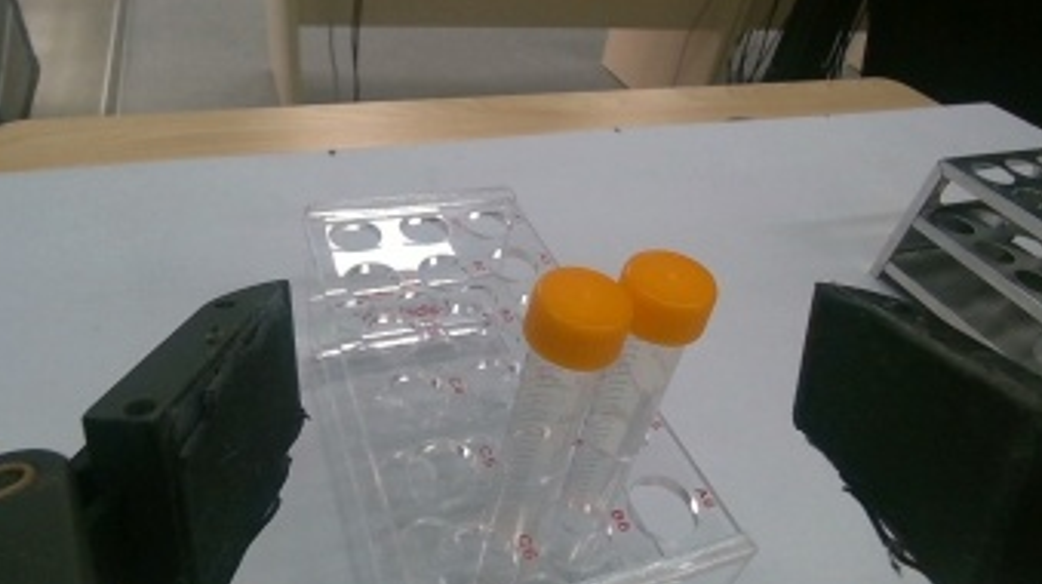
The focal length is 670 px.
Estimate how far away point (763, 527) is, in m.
0.243
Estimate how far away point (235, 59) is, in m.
2.127
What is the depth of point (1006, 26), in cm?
113.0
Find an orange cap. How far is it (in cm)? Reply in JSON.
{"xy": [582, 311], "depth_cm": 13.2}
